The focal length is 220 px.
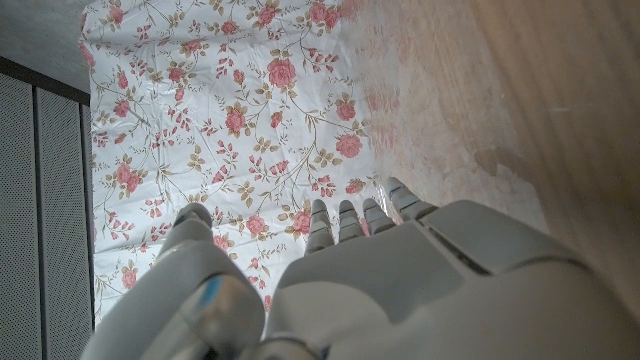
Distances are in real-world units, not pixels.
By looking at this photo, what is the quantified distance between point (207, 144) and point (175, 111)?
150 millimetres

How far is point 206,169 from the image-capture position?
2.114 ft

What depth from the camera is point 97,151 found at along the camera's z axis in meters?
0.720

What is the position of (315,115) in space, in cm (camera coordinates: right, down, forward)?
(0.1, -17.7, 60.5)

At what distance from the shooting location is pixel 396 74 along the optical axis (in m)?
0.266

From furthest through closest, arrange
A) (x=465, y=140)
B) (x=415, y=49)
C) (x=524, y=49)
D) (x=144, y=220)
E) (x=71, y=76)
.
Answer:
(x=71, y=76) → (x=144, y=220) → (x=415, y=49) → (x=465, y=140) → (x=524, y=49)

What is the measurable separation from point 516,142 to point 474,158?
3.7 cm

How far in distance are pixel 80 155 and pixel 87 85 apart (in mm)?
398

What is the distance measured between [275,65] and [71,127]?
145.4cm

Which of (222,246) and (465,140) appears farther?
(222,246)

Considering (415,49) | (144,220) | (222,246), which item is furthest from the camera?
(144,220)

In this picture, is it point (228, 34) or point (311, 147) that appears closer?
point (311, 147)

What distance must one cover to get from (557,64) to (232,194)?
2.074 feet

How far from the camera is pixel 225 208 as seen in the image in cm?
61.9

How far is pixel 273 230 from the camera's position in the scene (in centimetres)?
57.7

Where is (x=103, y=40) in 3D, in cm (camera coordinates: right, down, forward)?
(-74.7, -47.2, 78.5)

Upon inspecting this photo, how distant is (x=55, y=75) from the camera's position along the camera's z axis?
4.036 ft

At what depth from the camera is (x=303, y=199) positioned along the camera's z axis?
57.4cm

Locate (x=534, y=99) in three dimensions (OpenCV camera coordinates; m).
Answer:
(0.096, -0.035, 0.097)

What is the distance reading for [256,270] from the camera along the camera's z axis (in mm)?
572

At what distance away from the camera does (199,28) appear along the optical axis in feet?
2.401

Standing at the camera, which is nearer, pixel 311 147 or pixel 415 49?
pixel 415 49
